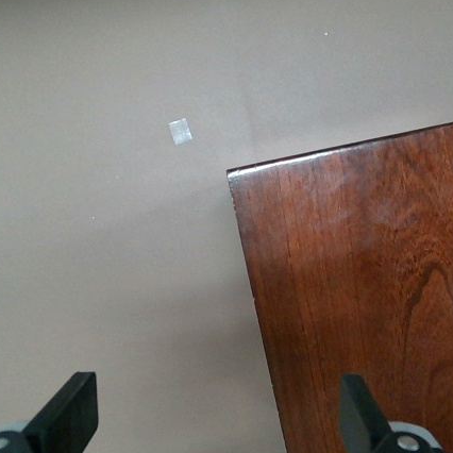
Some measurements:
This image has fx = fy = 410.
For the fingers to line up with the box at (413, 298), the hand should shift 0.15 m right.
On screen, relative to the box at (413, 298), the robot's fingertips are lower.
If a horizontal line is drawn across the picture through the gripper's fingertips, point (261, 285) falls above it.
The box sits 0.35 m from the camera.
